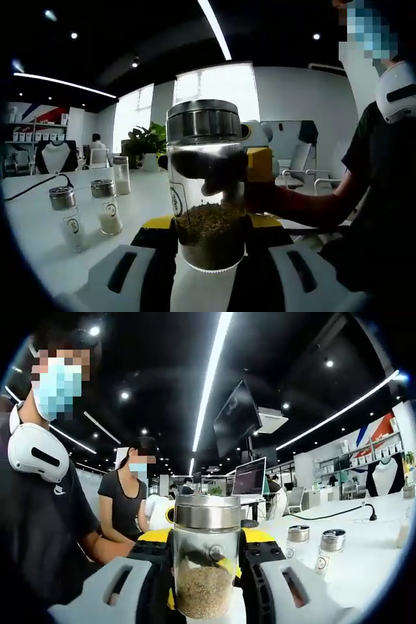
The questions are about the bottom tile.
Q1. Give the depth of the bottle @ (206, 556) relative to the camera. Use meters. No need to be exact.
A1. Looks like 0.08 m.

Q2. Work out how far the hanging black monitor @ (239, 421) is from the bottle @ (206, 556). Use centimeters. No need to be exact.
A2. The distance is about 85 cm.

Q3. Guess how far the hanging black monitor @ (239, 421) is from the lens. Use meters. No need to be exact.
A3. About 0.83 m from the camera.

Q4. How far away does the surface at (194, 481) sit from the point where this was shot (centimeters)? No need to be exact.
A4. Around 475 cm.

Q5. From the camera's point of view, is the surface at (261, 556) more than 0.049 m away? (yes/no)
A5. yes

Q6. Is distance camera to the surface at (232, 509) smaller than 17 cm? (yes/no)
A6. yes

